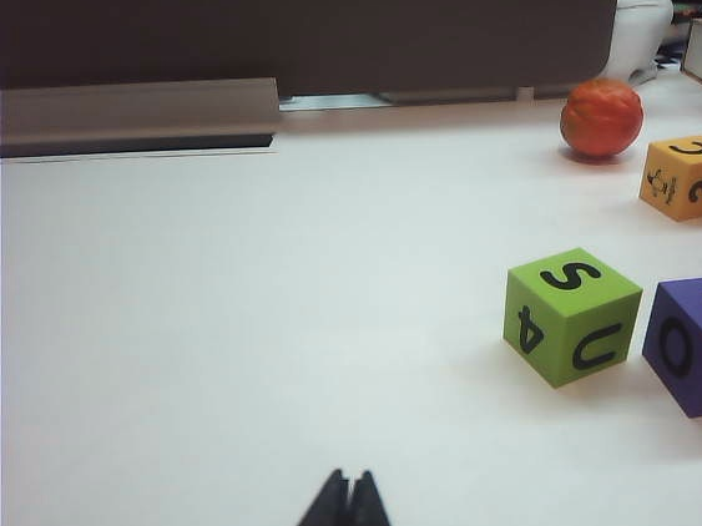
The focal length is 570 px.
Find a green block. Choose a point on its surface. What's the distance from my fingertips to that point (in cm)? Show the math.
Where the fingertips would meet: at (353, 494), depth ≈ 9.6 cm
Green block: at (571, 307), depth ≈ 28.6 cm
Ahead = object depth − fingertip depth = 28.6 − 9.6 = 19.0 cm
Right of the fingertips ≈ 9.2 cm
Down from the fingertips ≈ -2.0 cm
Distance = √(ahead² + right² + down²) = √(19.0² + 9.2² + (-2.0)²) = 21.2 cm
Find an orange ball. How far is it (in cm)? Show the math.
Position in the image: (602, 112)
Edge pixels: (601, 79), (601, 156)
Apparent size = 156 − 79 = 77 px
Actual size ≈ 7.2 cm
Depth = focal length × actual size / apparent size = 570 × 7.2 / 77 = 53.3 cm
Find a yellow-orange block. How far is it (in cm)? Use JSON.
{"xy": [691, 172], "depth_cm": 43.8}
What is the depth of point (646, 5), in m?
0.770
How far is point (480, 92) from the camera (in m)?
0.746
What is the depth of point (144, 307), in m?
0.386
